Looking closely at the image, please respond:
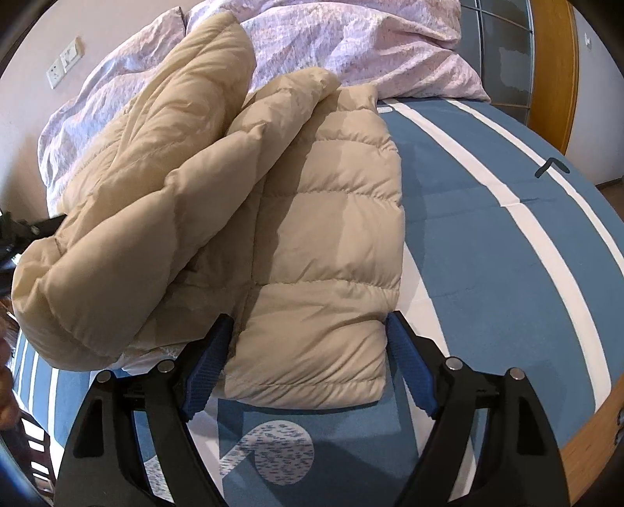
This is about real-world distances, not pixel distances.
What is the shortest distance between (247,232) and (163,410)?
8.4cm

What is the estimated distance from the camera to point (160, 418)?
0.04m

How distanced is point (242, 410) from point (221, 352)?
0.04m

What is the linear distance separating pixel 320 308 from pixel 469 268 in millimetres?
100

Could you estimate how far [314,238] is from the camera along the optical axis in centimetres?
10.7

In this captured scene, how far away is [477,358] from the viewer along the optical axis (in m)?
0.09

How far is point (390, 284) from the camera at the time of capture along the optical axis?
11.2cm

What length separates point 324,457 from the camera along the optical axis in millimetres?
82

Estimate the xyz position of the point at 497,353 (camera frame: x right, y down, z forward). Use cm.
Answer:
(9.9, 5.4, 9.1)

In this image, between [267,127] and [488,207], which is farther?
[488,207]

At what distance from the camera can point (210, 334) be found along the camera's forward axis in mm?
88

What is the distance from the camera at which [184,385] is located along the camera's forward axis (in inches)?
2.41

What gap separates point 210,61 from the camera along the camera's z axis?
9.1 centimetres

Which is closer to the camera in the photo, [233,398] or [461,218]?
[233,398]

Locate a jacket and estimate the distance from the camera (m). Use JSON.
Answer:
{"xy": [331, 240], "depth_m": 0.107}

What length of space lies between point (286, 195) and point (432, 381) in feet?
0.34

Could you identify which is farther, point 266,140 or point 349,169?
point 349,169

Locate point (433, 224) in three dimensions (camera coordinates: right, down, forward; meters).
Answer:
(0.087, -0.020, 0.156)
